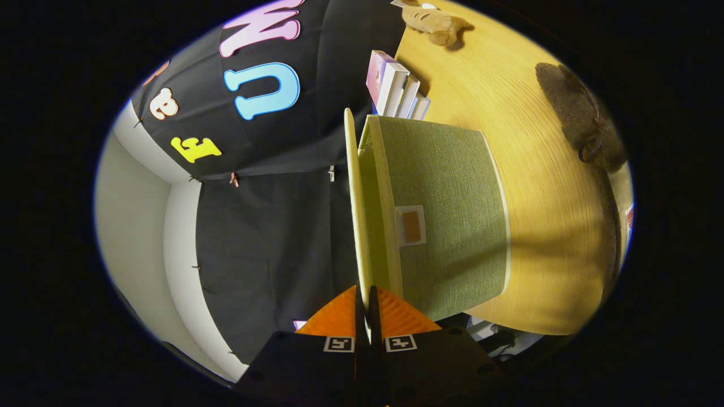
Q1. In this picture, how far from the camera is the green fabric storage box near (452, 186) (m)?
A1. 0.177

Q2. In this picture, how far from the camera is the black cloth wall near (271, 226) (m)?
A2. 1.004

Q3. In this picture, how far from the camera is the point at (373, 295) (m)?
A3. 0.114

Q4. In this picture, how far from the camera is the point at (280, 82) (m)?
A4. 0.482

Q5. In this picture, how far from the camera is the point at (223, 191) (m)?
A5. 1.030

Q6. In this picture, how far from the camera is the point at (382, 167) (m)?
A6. 0.163

